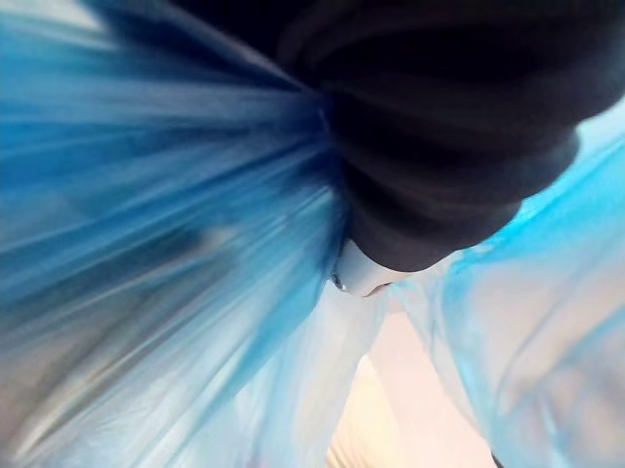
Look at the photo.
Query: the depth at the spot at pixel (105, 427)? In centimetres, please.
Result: around 11.6 centimetres
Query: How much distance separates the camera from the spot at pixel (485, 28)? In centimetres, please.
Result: around 5.3 centimetres
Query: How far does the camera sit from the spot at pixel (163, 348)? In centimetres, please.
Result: around 12.3 centimetres
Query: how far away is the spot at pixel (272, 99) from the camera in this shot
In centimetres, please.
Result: around 9.9 centimetres
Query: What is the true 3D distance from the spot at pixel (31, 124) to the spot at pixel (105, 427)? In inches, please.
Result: around 4.4 inches
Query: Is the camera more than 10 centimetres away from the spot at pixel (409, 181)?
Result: no
